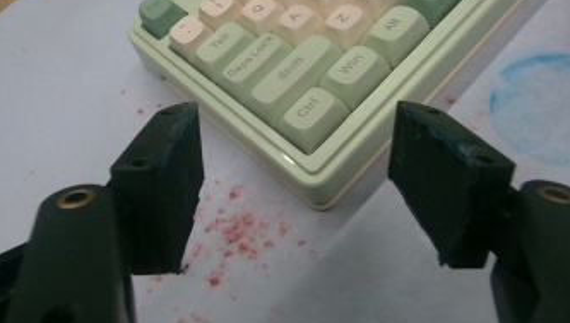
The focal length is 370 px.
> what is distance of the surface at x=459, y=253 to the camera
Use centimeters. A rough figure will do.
around 9 centimeters
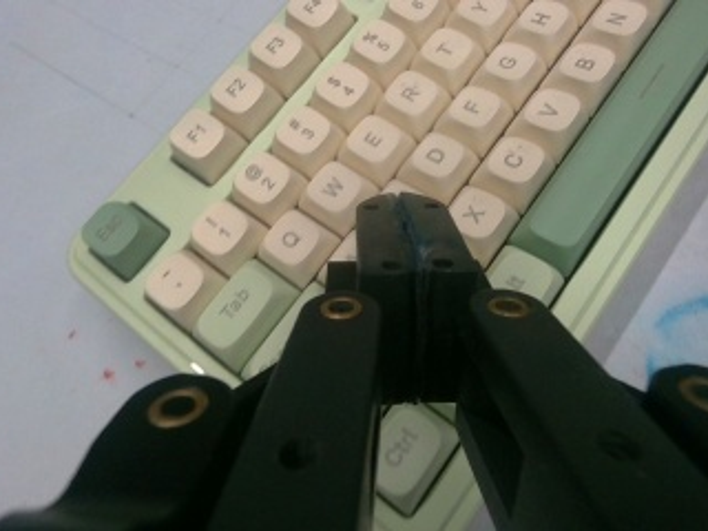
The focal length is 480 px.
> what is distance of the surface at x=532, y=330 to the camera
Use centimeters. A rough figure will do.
around 7 centimeters
